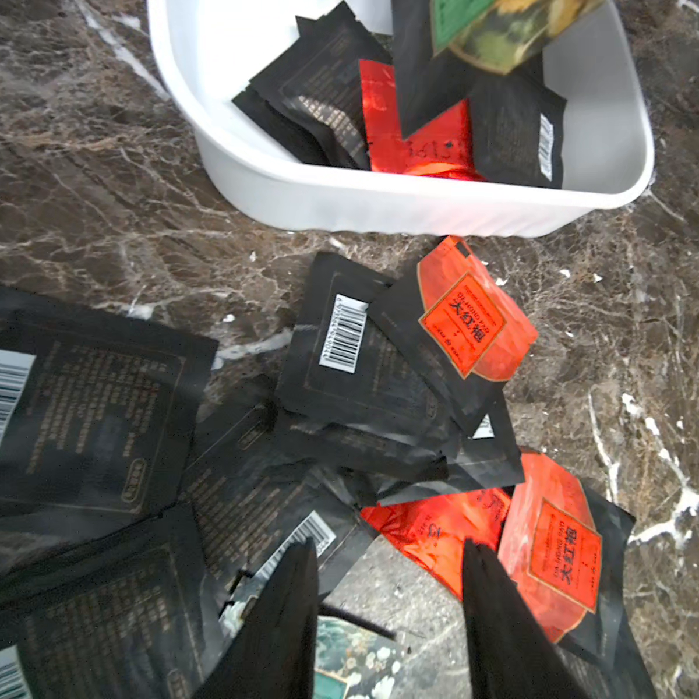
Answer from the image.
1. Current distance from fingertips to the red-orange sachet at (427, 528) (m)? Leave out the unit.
0.088
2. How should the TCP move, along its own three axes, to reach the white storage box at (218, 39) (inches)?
left: 3.6 / up: 4.9 / forward: 7.1
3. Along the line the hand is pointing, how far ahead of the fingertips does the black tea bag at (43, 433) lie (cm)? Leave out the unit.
5.1
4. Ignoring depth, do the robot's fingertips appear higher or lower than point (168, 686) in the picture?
Higher.
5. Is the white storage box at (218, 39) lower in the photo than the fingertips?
No.
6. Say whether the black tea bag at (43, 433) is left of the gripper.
Yes.
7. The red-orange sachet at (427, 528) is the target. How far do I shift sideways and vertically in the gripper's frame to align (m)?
right: 0.012 / down: 0.063
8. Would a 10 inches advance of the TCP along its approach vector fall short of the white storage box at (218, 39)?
No.
